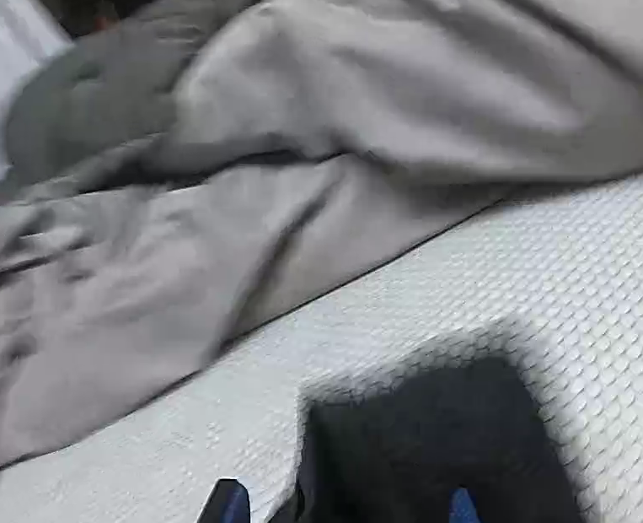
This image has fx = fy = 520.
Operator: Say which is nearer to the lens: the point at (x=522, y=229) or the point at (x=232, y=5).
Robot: point at (x=522, y=229)
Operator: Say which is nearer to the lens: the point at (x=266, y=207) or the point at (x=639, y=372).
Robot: point at (x=639, y=372)
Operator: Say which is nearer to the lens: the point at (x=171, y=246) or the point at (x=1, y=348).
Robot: point at (x=171, y=246)
